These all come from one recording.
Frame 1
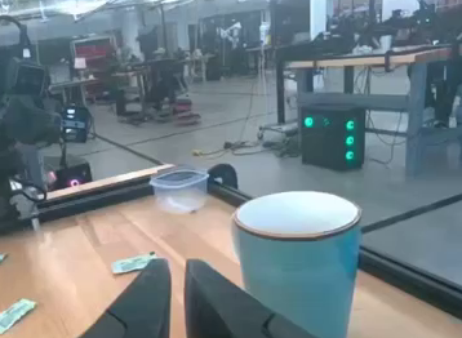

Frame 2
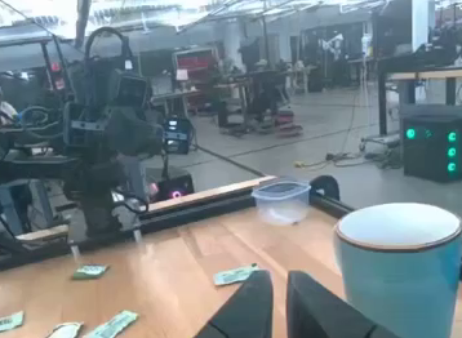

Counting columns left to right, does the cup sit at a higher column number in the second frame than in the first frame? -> Yes
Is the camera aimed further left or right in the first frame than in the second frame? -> Right
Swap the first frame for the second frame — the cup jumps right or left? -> Right
